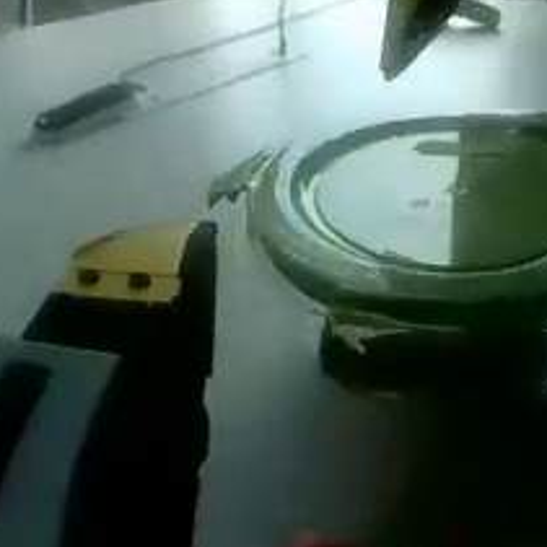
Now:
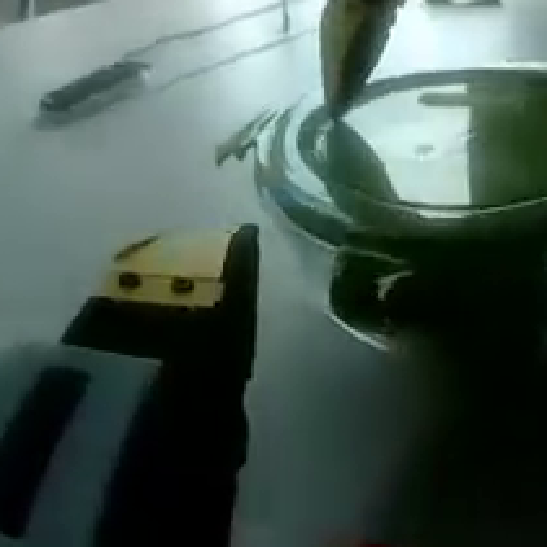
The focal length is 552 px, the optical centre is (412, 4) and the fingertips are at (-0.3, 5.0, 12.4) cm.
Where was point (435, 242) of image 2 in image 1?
[424, 301]
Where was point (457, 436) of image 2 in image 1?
[441, 490]
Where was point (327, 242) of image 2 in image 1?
[317, 300]
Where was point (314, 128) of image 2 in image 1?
[307, 175]
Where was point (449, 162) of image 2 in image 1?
[441, 217]
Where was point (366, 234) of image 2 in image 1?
[356, 293]
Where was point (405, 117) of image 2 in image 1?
[398, 167]
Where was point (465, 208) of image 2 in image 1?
[455, 269]
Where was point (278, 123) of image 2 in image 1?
[271, 166]
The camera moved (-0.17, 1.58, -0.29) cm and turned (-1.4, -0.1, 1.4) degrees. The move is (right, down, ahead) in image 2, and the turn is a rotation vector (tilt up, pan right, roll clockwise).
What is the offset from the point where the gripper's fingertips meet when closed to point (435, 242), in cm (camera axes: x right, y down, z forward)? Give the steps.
In image 1: (424, 301)
Lens distortion: too large to triangulate
Depth by eye ≈ 14.2 cm
Right of the camera ≈ 0.6 cm
Down from the camera ≈ 6.6 cm
From the fingertips = (right, down, depth) − fingertips = (0.6, 6.6, 14.2) − (-0.3, 5.0, 12.4) = (0.9, 1.6, 1.8) cm
Would closing now pinch that exact spot? no
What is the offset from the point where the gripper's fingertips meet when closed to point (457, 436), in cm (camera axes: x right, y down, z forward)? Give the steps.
In image 1: (441, 490)
Lens distortion: too large to triangulate
Depth by eye ≈ 13.8 cm
Right of the camera ≈ 1.5 cm
Down from the camera ≈ 14.1 cm
From the fingertips = (right, down, depth) − fingertips = (1.5, 14.1, 13.8) − (-0.3, 5.0, 12.4) = (1.8, 9.1, 1.4) cm
Would closing now pinch that exact spot? no
